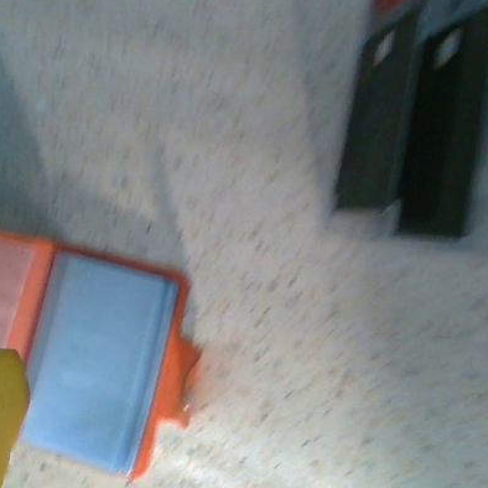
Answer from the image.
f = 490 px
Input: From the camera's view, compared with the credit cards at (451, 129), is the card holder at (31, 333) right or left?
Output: Left
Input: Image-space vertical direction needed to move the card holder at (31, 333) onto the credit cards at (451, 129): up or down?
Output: Up
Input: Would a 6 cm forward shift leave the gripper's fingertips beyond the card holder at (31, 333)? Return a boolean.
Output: False
